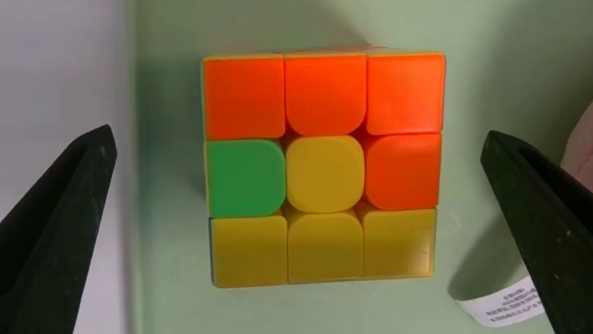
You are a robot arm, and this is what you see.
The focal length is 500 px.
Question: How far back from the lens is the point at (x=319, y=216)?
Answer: about 0.120 m

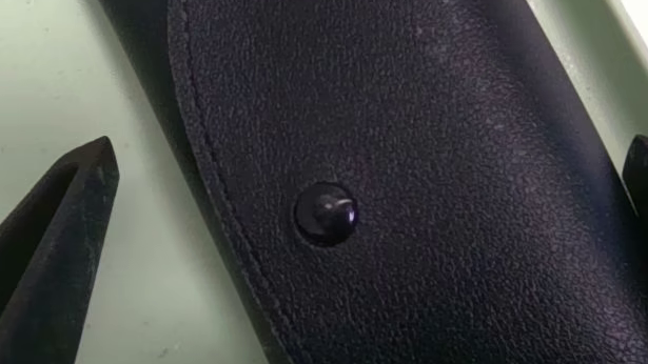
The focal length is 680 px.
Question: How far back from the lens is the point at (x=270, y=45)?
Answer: about 0.112 m

